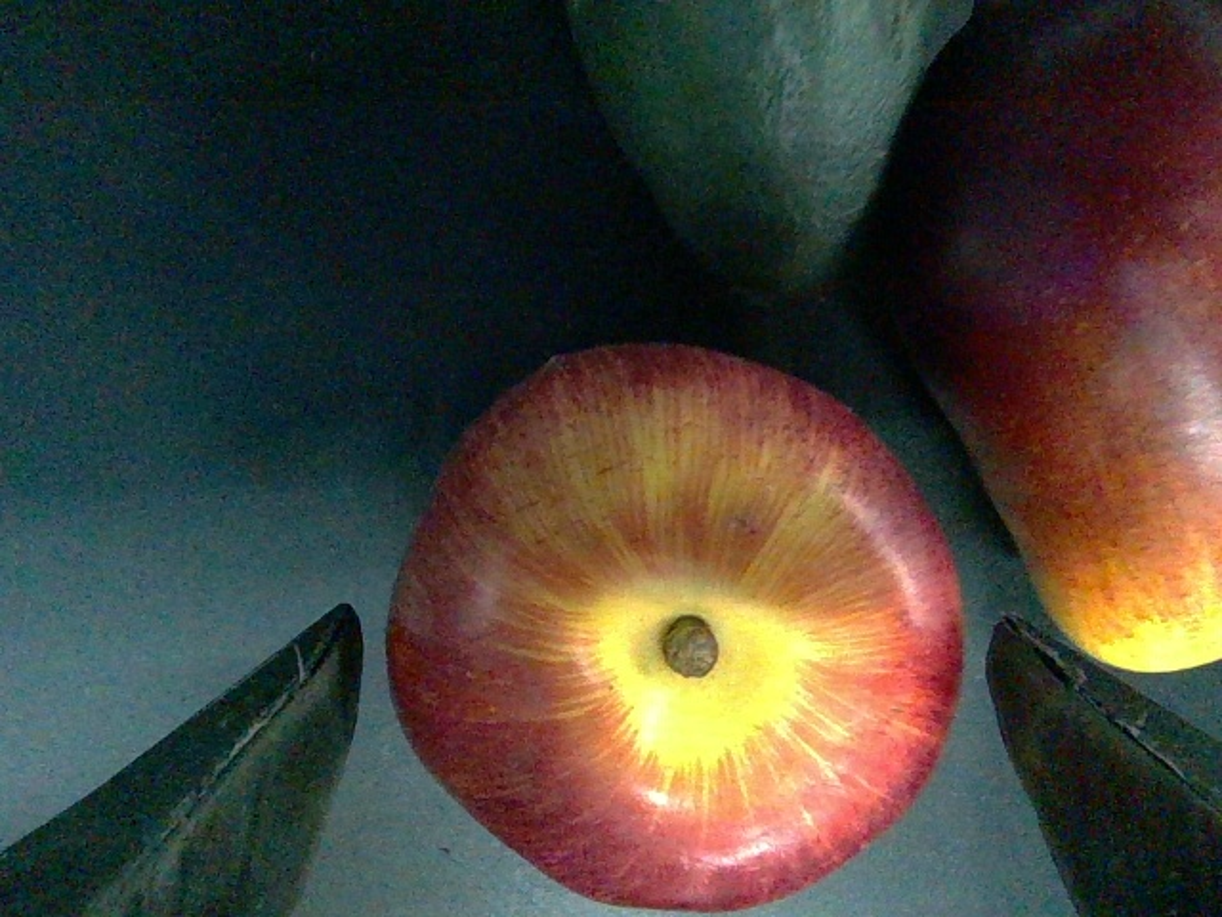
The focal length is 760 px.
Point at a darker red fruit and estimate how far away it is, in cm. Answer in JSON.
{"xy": [1070, 344], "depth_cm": 10.9}
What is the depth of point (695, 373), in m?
0.091
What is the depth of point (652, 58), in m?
0.106
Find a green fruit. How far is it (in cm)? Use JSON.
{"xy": [764, 115], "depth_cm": 10.3}
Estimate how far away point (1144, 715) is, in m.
0.078
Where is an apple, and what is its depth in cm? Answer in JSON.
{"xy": [676, 631], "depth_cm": 8.8}
